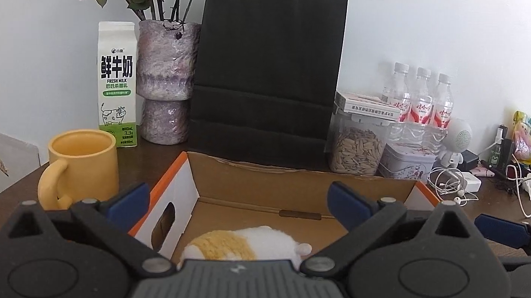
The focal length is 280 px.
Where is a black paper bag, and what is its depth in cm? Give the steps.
Location: (270, 43)
Opposite edges: (196, 65), (336, 82)
Size in the image = √((336 − 196)² + (82 − 65)²) = 141 px
Actual size ≈ 24.9 cm
Distance = focal length × actual size ÷ size in the image = 280 × 24.9 ÷ 141 = 49.4 cm
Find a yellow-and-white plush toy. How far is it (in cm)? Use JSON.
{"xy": [262, 242], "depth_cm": 22.1}
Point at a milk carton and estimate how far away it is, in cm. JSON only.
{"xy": [117, 41], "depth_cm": 44.4}
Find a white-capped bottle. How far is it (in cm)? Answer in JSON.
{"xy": [397, 94], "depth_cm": 52.7}
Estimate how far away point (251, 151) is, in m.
0.51
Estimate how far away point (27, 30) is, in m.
0.64
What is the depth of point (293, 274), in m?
0.06
